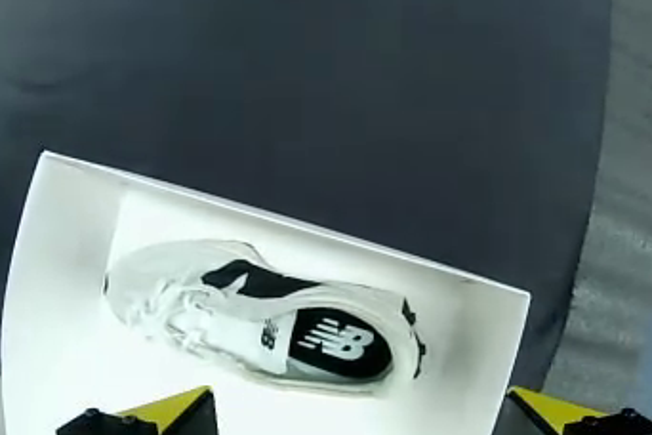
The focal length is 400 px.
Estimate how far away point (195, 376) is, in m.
0.368
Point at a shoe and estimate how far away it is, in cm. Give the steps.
Pixel: (203, 294)
Edges: (247, 368), (279, 274)
Size in the image = sqrt((279 - 247)^2 + (368 - 274)^2) = 99 px
Actual size ≈ 7.7 cm
Depth = focal length * actual size / size in the image = 400 * 7.7 / 99 = 31.1 cm
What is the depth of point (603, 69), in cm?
39.2
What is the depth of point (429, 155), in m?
0.384
